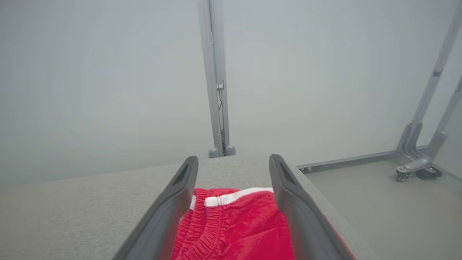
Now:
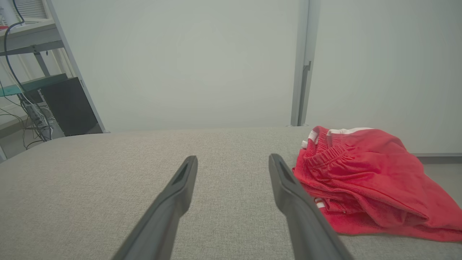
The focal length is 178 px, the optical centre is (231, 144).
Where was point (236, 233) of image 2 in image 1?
out of view
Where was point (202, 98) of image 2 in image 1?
[101, 128]
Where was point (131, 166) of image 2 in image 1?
out of view
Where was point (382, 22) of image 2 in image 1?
[286, 38]
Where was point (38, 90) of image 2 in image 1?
out of view
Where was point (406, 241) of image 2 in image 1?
out of view
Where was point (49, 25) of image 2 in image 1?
out of view
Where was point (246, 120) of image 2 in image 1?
[164, 147]
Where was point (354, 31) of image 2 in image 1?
[262, 48]
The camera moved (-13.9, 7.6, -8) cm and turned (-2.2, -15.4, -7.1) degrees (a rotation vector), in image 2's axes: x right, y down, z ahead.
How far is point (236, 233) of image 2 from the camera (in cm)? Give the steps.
Match in image 1: out of view, so can't triangulate
Estimated depth ≈ 22.9 cm
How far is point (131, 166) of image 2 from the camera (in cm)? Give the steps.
Match in image 1: out of view, so can't triangulate
Estimated depth ≈ 36.8 cm
